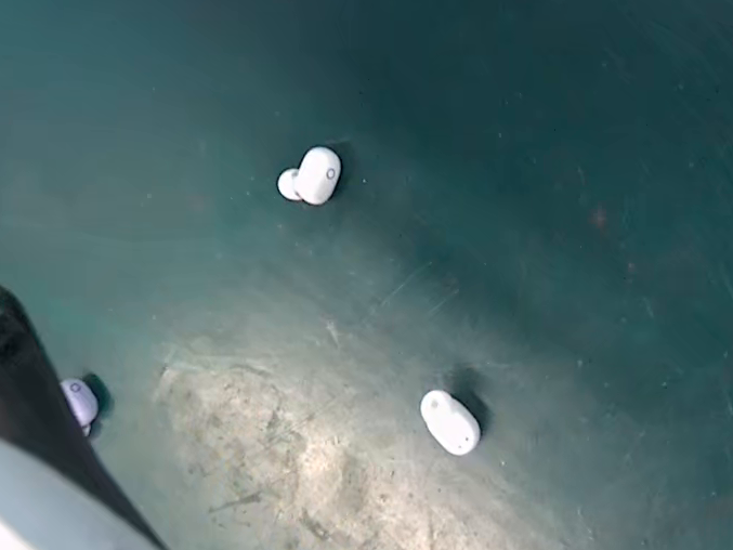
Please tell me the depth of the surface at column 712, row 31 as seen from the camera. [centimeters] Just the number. 25.1
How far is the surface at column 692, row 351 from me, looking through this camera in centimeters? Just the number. 25.0
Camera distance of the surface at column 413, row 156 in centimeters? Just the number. 29.2
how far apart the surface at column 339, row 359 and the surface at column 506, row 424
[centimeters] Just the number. 7.2
